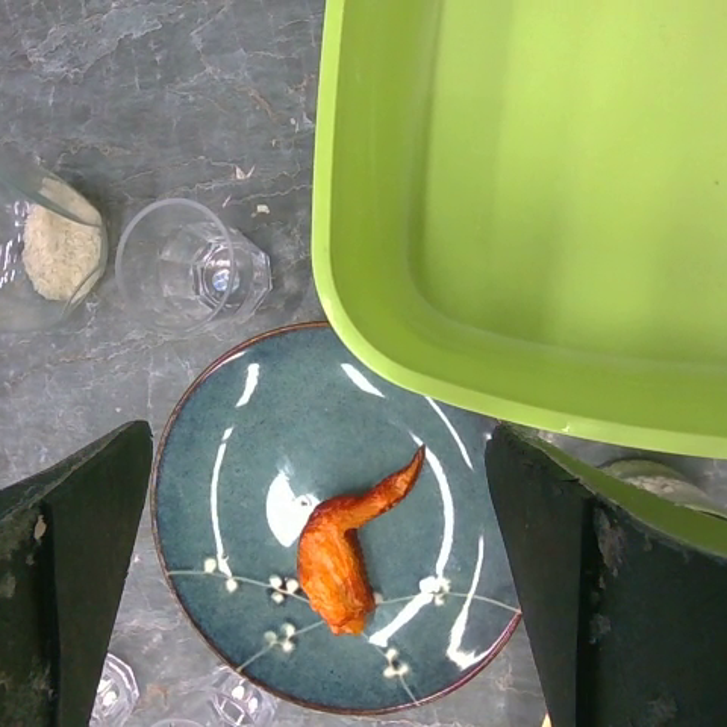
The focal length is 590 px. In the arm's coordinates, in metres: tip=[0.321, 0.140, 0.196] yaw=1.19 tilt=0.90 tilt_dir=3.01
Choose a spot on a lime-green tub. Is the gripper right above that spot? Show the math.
Lime-green tub: pixel (564, 188)
Going straight down, the gripper lands at: (411, 391)
Error right in the picture: about 0.076 m
Error up in the picture: about 0.101 m
Picture right, in the arm's axes = (cos(yaw), sin(yaw)) = (cos(1.19), sin(1.19)) = (0.372, 0.928)
Picture up, in the arm's axes = (-sin(yaw), cos(yaw)) = (-0.928, 0.372)
Move = error right * picture right + error up * picture up = 0.076 * (0.372, 0.928) + 0.101 * (-0.928, 0.372) = (-0.065, 0.108) m
New position = tip + move = (0.321, 0.140) + (-0.065, 0.108) = (0.256, 0.248) m
Length of the move = sqrt((-0.065)^2 + 0.108^2) = 0.126 m
Lined up (within 0.02 m)? 0.126 >= 0.02, so no
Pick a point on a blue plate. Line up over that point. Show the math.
Blue plate: pixel (285, 427)
Going straight down, the gripper lands at: (411, 391)
Error right in the picture: about -0.072 m
Error up in the picture: about -0.022 m
Picture right, in the arm's axes = (cos(yaw), sin(yaw)) = (cos(1.19), sin(1.19)) = (0.372, 0.928)
Picture up, in the arm's axes = (-sin(yaw), cos(yaw)) = (-0.928, 0.372)
Move = error right * picture right + error up * picture up = -0.072 * (0.372, 0.928) + (-0.022) * (-0.928, 0.372) = (-0.006, -0.075) m
New position = tip + move = (0.321, 0.140) + (-0.006, -0.075) = (0.315, 0.065) m
Length of the move = sqrt((-0.006)^2 + (-0.075)^2) = 0.075 m
Lined up before the move (within 0.02 m)? 0.075 >= 0.02, so no
